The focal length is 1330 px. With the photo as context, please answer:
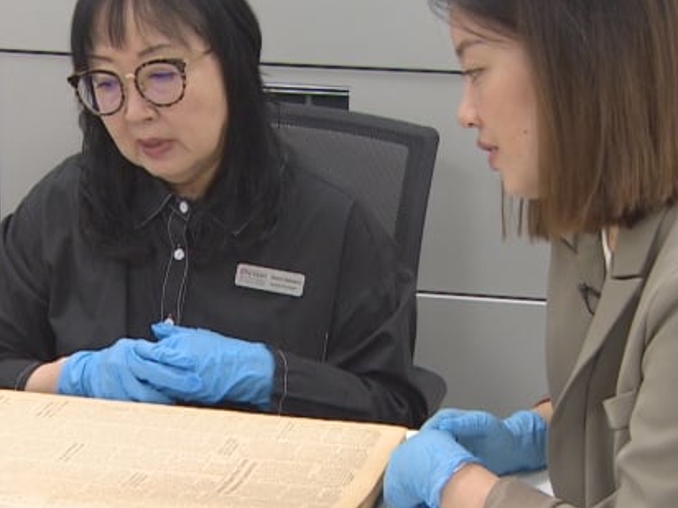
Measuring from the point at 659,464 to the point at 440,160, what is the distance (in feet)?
3.96

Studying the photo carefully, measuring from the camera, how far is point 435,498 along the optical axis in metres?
1.16

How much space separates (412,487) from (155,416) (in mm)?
317

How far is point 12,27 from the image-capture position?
7.37ft

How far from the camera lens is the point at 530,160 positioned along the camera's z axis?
1.16 m

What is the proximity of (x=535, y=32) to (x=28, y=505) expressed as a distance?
1.91 feet

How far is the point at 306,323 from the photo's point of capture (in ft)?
5.62

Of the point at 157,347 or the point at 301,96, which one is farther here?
the point at 301,96

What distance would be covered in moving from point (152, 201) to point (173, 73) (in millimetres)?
185

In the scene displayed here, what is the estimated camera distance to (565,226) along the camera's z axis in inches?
45.3

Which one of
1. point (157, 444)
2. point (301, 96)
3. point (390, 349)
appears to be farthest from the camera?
point (301, 96)

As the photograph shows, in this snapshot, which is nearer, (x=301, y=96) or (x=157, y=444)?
(x=157, y=444)

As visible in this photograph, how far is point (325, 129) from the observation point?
1.92 m

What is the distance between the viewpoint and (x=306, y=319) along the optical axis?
5.62ft

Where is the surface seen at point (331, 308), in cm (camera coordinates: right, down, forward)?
(-1, 7, 172)

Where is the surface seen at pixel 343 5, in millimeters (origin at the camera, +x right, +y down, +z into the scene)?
(6, -400, 2157)

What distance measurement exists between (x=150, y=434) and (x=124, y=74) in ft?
1.68

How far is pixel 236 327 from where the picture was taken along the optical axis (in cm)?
171

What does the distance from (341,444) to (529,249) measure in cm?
95

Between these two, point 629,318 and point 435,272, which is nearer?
point 629,318

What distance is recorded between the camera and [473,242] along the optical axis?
2.20 metres

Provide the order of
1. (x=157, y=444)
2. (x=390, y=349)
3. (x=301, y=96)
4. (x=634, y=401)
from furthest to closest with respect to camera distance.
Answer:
(x=301, y=96) > (x=390, y=349) > (x=157, y=444) > (x=634, y=401)

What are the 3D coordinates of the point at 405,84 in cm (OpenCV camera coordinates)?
(11, -27, 216)
